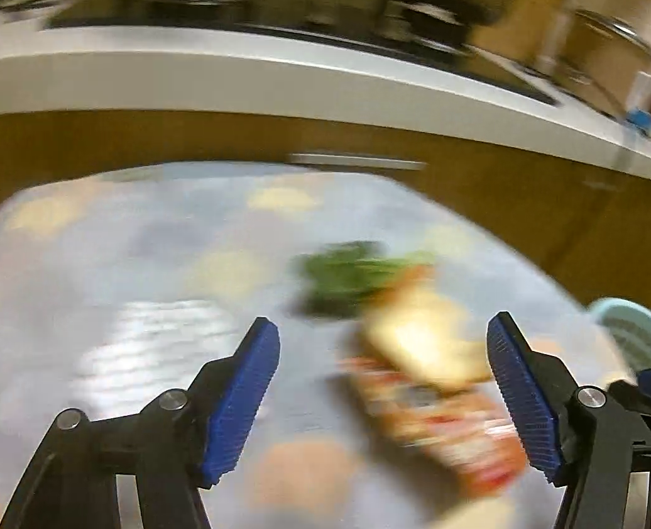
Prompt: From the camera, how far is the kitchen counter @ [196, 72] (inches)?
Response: 10.6 in

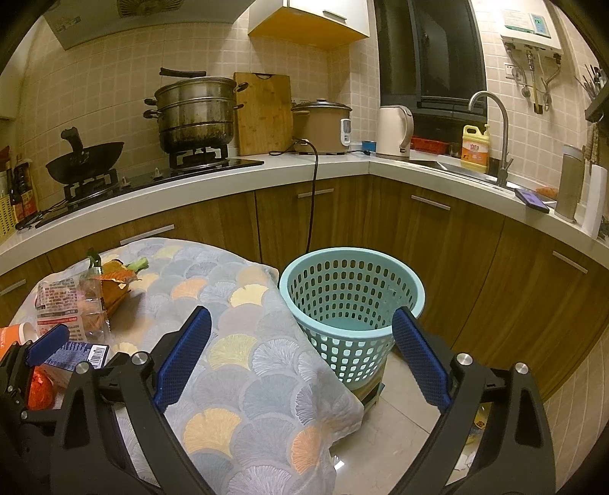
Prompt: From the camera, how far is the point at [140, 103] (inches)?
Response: 26.9 in

